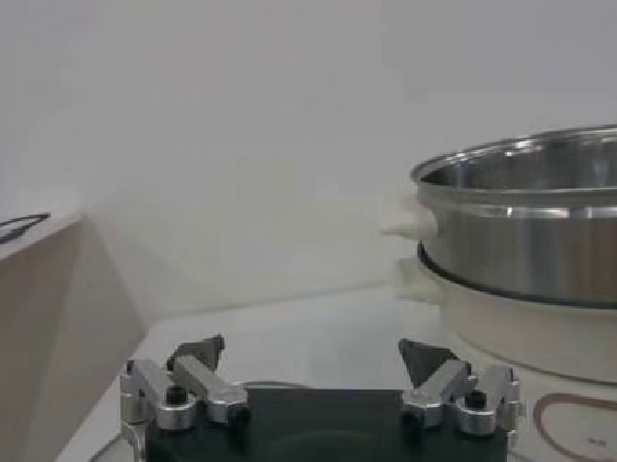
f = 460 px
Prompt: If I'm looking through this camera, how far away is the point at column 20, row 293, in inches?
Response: Roughly 28.7 in

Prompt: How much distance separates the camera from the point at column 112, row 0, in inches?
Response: Roughly 24.5 in

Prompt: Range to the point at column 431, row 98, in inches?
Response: Roughly 25.5 in

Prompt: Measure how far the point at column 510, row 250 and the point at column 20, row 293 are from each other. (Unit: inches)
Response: Roughly 29.5 in

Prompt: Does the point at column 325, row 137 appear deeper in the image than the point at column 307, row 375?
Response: Yep

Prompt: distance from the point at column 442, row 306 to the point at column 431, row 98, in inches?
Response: Roughly 14.6 in

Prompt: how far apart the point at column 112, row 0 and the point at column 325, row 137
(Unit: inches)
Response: Roughly 13.8 in

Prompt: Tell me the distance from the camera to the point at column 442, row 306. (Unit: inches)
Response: Roughly 15.0 in

